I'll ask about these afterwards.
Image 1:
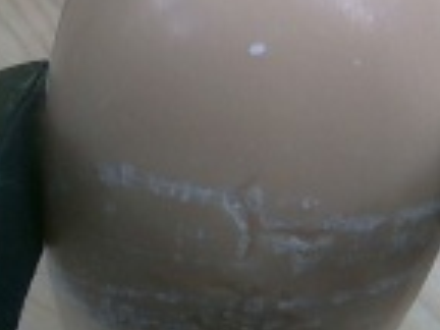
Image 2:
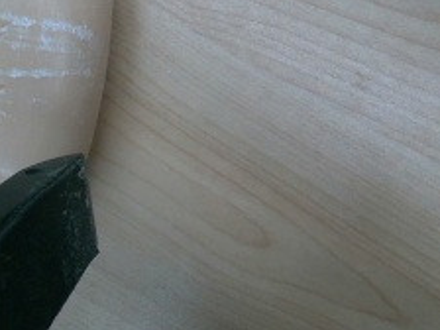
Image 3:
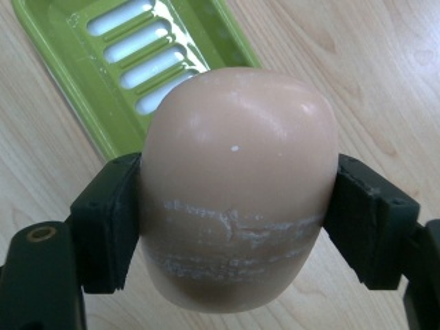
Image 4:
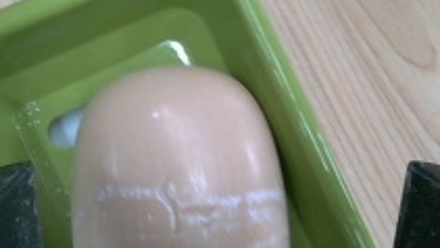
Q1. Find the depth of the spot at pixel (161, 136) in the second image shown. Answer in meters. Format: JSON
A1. {"estimate_m": 0.138}

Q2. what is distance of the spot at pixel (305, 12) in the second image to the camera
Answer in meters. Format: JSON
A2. {"estimate_m": 0.131}

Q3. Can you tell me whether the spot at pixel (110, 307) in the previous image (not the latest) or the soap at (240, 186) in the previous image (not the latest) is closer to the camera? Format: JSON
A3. {"estimate": "soap at (240, 186) in the previous image (not the latest)"}

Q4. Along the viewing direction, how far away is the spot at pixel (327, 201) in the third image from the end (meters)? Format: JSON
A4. {"estimate_m": 0.131}

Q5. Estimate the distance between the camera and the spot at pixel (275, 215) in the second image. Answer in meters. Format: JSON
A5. {"estimate_m": 0.133}

